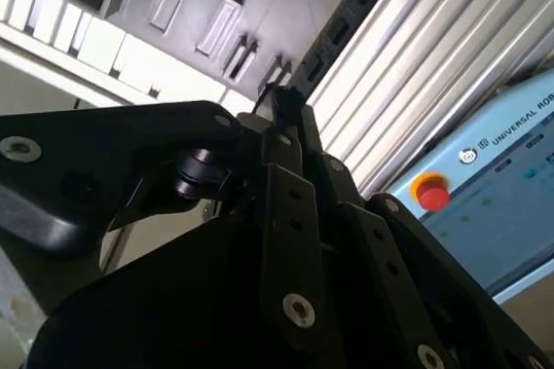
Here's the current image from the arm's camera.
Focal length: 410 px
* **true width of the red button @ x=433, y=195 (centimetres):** 2.6
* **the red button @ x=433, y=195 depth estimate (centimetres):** 38.3
